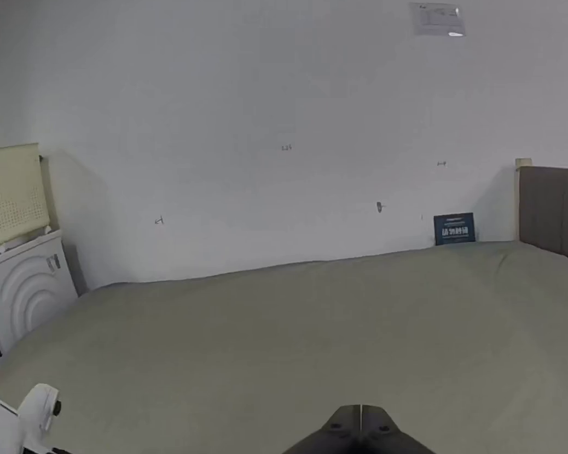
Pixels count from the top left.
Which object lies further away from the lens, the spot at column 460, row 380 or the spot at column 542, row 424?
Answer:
spot at column 460, row 380
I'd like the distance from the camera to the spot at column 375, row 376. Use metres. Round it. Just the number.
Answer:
0.47
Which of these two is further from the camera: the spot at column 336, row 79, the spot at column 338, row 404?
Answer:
spot at column 336, row 79
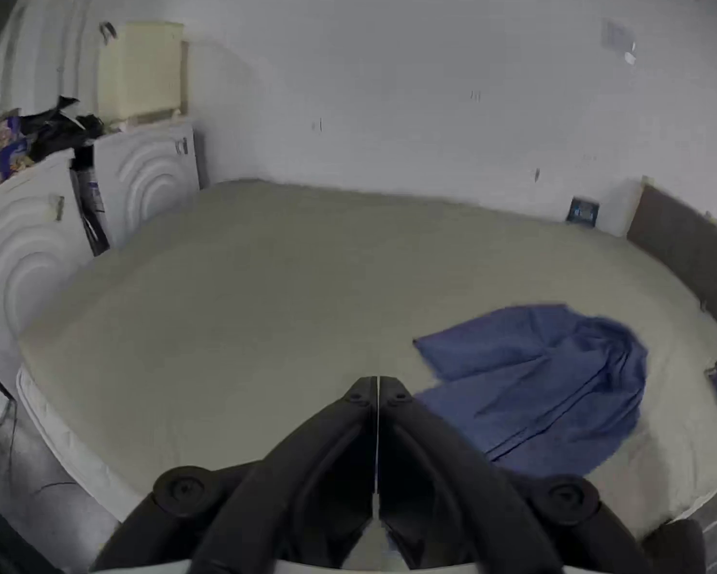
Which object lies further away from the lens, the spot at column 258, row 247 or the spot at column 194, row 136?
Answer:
spot at column 194, row 136
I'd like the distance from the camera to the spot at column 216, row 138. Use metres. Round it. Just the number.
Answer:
1.13
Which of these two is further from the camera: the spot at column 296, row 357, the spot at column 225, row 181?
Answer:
spot at column 225, row 181
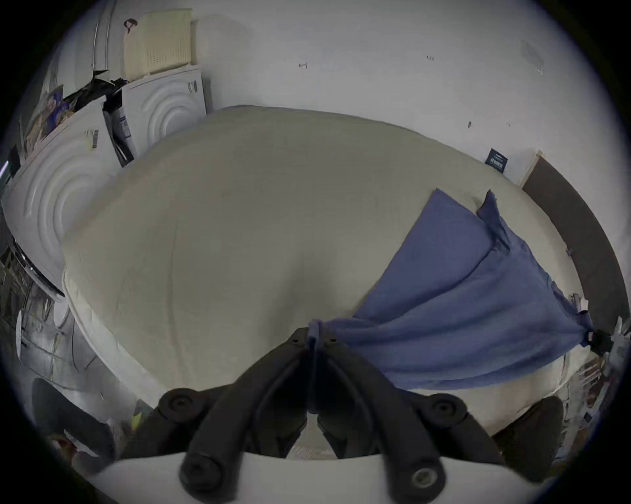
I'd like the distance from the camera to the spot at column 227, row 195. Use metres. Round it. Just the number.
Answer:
0.30
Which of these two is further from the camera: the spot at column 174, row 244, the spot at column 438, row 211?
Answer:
spot at column 438, row 211
